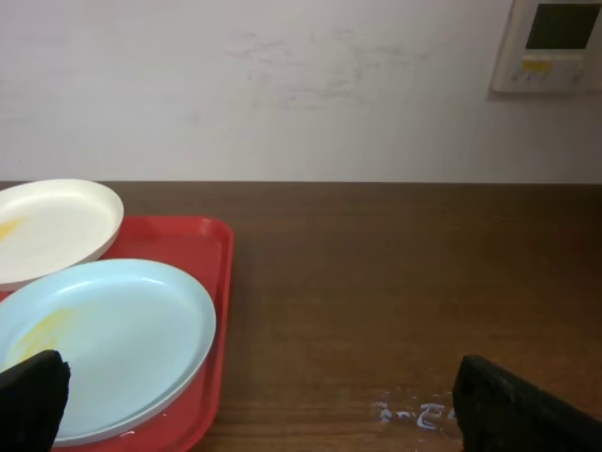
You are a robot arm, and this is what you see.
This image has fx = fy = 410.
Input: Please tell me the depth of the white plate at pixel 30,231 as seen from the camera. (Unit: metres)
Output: ~0.433 m.
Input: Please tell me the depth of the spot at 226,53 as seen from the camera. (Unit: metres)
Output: ~0.532 m.
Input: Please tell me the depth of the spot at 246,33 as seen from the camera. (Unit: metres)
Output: ~0.523 m.
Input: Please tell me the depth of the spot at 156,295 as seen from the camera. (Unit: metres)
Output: ~0.361 m.
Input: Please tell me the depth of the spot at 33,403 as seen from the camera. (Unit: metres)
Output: ~0.077 m.
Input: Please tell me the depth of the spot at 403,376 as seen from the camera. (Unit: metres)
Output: ~0.323 m.
